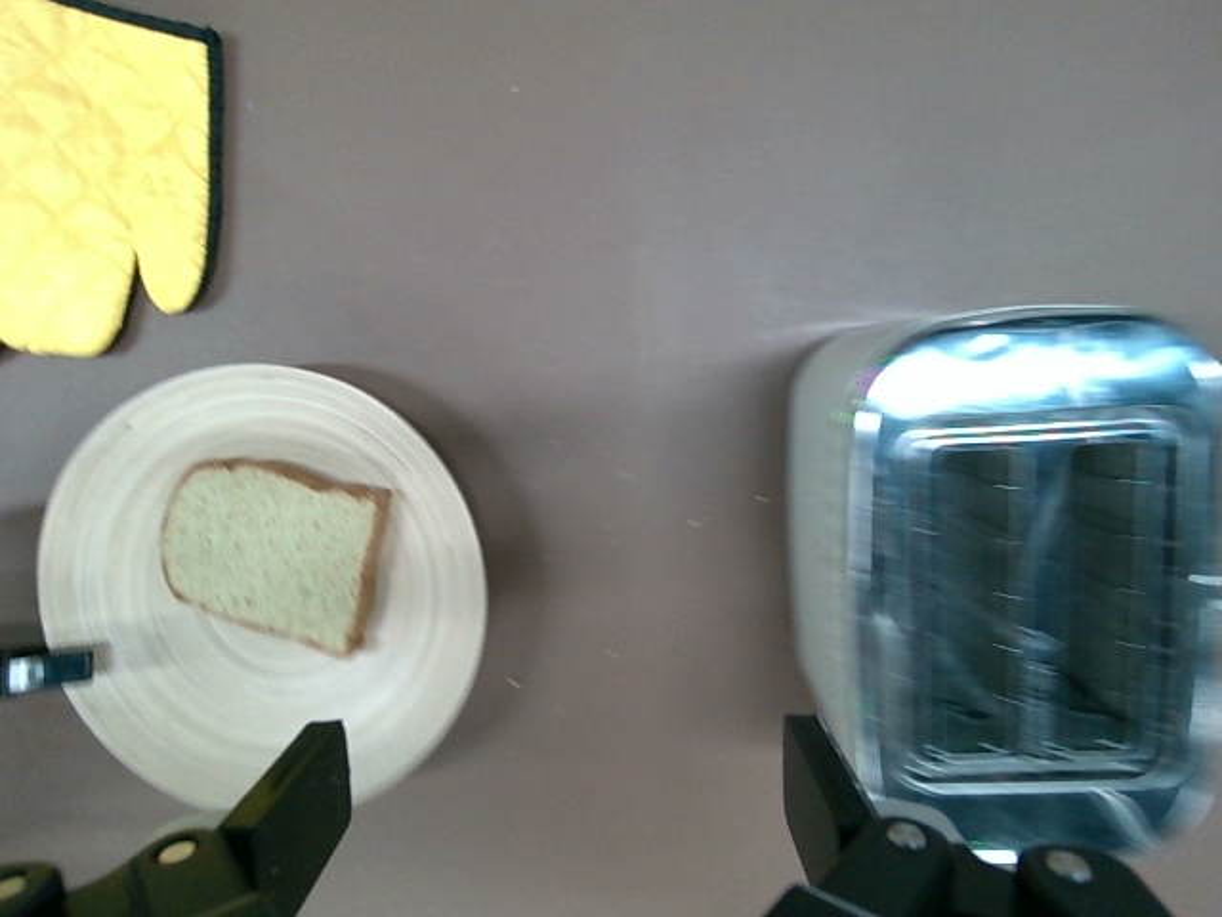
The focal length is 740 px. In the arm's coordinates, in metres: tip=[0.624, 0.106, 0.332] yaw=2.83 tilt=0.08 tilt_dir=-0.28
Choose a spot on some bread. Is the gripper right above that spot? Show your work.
Bread: pixel (270, 543)
Going straight down, the gripper lands at: (637, 490)
Error right in the image: about -0.246 m
Error up in the image: about -0.032 m
Image right, in the arm's axes = (cos(yaw), sin(yaw)) = (cos(2.83), sin(2.83)) = (-0.952, 0.307)
Image up, in the arm's axes = (-sin(yaw), cos(yaw)) = (-0.307, -0.952)
Move = error right * image right + error up * image up = -0.246 * (-0.952, 0.307) + (-0.032) * (-0.307, -0.952) = (0.244, -0.045) m
Target = tip + move = (0.624, 0.106) + (0.244, -0.045) = (0.868, 0.061) m
Length of the move = sqrt(0.244^2 + (-0.045)^2) = 0.248 m
Lined up (within 0.02 m)? 0.248 >= 0.02, so no
